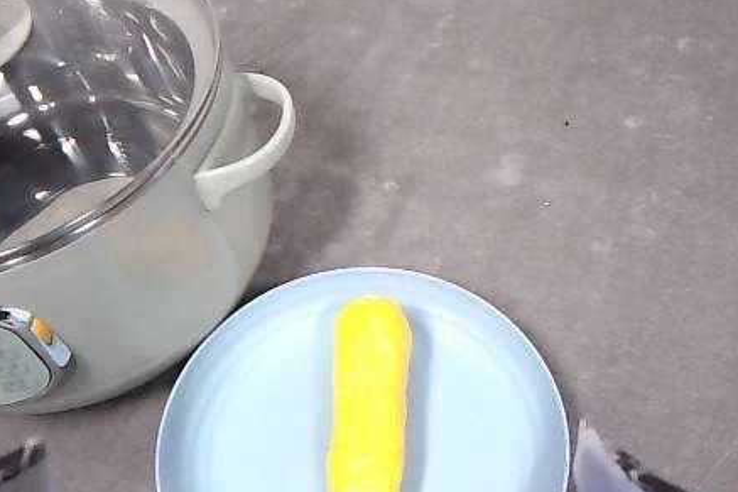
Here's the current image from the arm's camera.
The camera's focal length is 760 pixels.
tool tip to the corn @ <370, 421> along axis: 20.0 centimetres.
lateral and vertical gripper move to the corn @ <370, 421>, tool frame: 2.4 centimetres to the right, 10.4 centimetres down.
